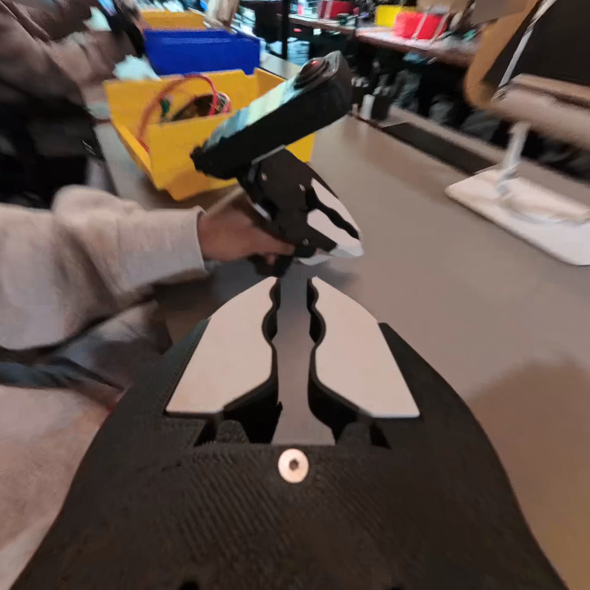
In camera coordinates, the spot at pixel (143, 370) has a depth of 11.3 in.
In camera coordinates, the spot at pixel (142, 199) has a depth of 14.8 in.
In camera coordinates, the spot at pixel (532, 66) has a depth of 11.7 in.
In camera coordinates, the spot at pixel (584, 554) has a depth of 6.3 in.
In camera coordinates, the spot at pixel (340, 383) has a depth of 2.8 in.
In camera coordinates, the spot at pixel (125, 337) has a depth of 12.3 in.
